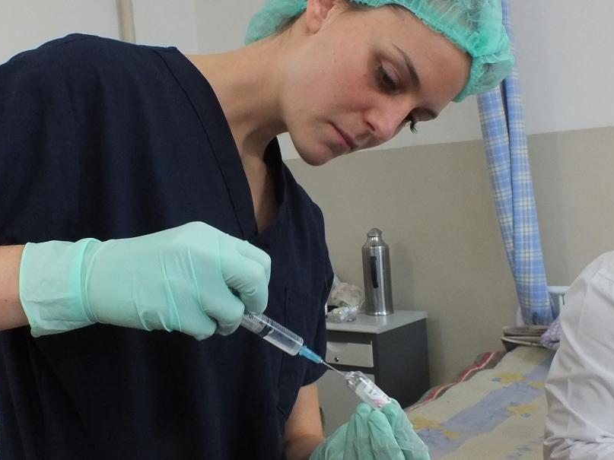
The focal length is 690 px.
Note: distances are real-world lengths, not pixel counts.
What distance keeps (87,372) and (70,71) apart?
0.34m

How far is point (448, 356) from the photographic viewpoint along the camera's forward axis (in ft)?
9.19

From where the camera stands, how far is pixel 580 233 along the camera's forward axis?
2508 mm

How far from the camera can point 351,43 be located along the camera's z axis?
0.88 m

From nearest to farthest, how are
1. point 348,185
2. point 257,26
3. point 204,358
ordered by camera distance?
point 204,358, point 257,26, point 348,185

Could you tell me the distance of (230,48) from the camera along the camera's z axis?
132 inches

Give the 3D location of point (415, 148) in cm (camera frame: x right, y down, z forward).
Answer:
(44, -33, 282)

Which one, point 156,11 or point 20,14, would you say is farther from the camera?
point 156,11

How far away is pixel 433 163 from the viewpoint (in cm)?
278

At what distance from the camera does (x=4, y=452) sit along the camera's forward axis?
2.90ft

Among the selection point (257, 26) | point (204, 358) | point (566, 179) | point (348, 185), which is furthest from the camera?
point (348, 185)

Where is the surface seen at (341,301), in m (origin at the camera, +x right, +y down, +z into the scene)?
(0.14, 0.29, 2.80)

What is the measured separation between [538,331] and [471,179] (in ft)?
2.12

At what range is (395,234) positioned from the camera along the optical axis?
289cm

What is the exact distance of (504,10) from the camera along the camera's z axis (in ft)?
7.45

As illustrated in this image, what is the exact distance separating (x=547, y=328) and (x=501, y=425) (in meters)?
0.60

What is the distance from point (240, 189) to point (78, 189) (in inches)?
8.3

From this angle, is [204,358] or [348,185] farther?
[348,185]

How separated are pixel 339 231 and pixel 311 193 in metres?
0.23

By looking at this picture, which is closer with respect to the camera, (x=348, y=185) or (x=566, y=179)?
(x=566, y=179)

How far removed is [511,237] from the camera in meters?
2.39

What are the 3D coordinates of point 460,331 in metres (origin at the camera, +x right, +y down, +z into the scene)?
(0.61, 0.40, 2.77)

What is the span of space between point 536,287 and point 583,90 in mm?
720
